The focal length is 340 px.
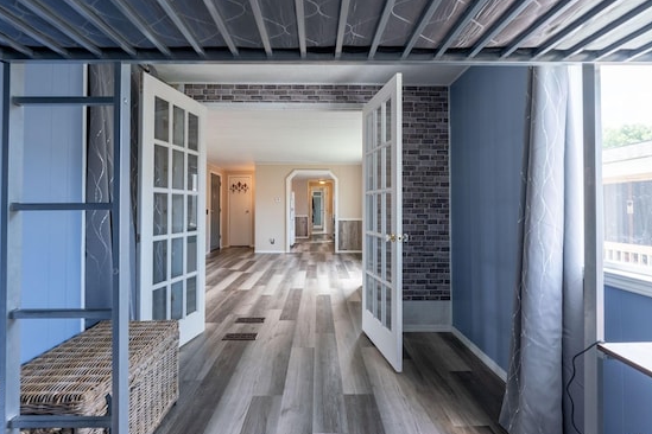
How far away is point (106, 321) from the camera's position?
2.12 m

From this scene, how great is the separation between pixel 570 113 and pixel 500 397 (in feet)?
5.66

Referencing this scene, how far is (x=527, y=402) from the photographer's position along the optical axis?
1.62 metres

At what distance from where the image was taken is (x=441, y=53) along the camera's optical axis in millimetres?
1189

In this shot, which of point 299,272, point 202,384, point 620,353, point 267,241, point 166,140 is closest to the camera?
point 620,353

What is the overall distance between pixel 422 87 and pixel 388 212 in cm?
147

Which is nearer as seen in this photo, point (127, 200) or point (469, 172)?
point (127, 200)

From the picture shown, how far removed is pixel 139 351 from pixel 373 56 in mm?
1700

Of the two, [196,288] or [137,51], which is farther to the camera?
[196,288]

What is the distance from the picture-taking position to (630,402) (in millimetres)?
1461

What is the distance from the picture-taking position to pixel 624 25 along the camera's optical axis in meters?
1.05

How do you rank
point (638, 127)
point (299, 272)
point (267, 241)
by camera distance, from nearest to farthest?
point (638, 127)
point (299, 272)
point (267, 241)

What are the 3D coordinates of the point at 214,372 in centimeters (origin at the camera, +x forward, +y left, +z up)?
(251, 80, -112)

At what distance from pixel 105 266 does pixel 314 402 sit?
1.53 meters

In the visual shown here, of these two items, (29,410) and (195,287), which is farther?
(195,287)

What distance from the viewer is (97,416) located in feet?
4.08

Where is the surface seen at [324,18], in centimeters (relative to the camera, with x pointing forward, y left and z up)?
(103, 0, 60)

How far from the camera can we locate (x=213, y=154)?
24.9 ft

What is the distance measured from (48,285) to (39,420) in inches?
36.8

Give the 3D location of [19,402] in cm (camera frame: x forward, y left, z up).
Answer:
(124, 106, -65)

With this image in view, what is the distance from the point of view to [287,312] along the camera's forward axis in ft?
12.9

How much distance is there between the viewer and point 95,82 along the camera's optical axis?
2135 mm

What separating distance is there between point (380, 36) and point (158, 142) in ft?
7.48
